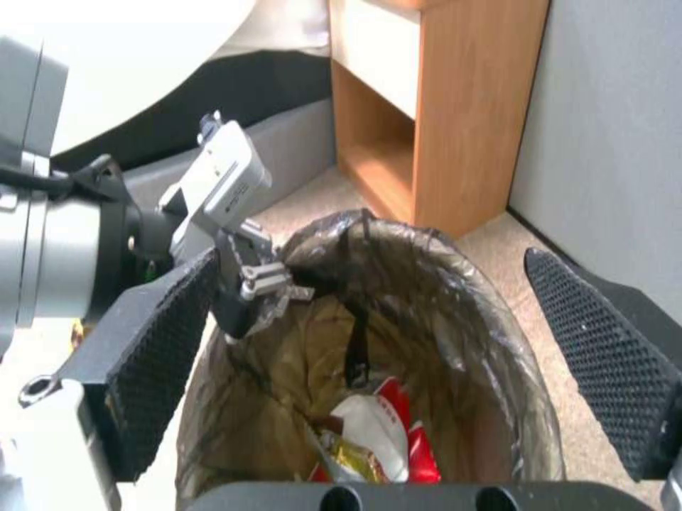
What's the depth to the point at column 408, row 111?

671 mm

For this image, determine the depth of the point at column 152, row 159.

858 mm

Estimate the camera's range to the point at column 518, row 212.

889 mm

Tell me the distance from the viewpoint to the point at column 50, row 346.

778 mm

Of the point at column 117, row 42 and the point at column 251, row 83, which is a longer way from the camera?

the point at column 251, row 83

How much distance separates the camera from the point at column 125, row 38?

701 mm

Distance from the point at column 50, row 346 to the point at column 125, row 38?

540 mm

